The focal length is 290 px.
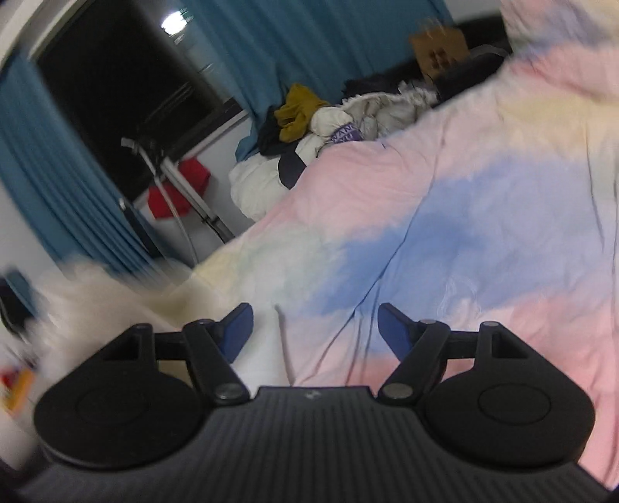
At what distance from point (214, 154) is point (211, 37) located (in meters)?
0.683

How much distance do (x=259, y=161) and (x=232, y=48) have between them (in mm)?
661

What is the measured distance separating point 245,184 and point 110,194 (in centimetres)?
104.3

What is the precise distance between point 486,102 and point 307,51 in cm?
116.7

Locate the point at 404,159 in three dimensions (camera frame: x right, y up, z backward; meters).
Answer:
(0.161, 0.151, -0.487)

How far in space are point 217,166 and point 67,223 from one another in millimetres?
1230

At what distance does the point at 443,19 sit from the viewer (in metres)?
1.273

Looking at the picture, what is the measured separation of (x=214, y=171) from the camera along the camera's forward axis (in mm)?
1583

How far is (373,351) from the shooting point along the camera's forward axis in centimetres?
28.7

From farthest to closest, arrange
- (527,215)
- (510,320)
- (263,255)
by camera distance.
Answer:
(263,255)
(527,215)
(510,320)

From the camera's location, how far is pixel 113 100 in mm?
1364

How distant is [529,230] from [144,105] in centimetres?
199.5

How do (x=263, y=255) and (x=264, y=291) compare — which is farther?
(x=263, y=255)

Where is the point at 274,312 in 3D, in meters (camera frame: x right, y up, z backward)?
(-0.060, -0.101, -0.409)

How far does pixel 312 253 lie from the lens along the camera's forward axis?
1.488ft

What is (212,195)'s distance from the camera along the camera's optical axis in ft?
5.390

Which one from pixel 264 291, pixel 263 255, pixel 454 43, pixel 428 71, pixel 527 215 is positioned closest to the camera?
pixel 527 215

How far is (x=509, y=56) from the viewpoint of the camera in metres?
0.732

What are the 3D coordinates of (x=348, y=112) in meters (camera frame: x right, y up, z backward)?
(0.128, 0.511, -1.036)

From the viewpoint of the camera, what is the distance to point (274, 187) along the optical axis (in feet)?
3.560

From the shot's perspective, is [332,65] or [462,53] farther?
[332,65]

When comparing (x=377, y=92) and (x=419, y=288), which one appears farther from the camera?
(x=377, y=92)

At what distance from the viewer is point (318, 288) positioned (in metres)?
0.399
